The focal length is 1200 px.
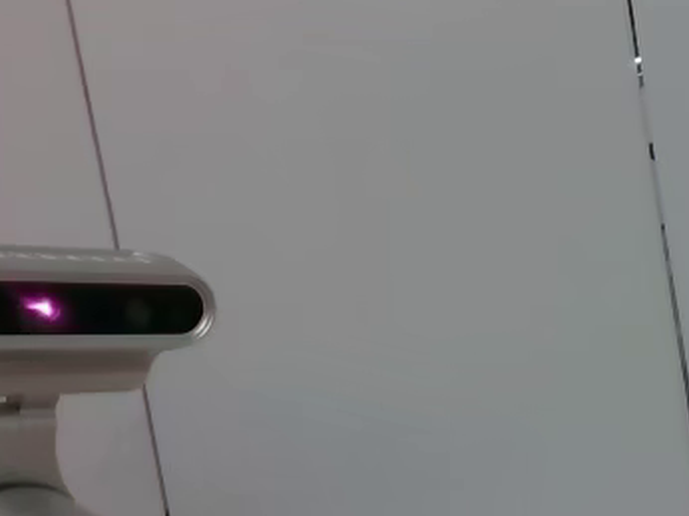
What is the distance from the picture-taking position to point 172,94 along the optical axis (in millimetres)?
829

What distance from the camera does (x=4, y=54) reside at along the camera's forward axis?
0.800 m

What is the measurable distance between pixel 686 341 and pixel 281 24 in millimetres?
396

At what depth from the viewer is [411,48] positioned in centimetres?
87.5

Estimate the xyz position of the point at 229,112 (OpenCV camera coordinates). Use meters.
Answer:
(-0.078, -0.099, 0.840)

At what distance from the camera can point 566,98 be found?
90.8 centimetres

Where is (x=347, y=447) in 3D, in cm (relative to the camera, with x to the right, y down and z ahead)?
(0.2, 13.5, 85.9)

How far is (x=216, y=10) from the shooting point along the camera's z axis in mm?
840

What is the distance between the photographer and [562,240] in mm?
905

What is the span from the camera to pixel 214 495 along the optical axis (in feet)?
2.724

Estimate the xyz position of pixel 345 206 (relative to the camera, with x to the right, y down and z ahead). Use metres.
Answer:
(0.001, -0.037, 0.861)

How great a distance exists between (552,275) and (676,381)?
0.136 meters

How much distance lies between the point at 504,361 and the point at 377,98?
0.707 ft

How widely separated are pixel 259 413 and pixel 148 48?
0.846 feet

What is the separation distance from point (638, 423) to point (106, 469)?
0.400 meters

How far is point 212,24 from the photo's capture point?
2.751ft

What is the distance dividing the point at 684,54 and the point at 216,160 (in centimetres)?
35.5

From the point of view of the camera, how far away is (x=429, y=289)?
0.877m
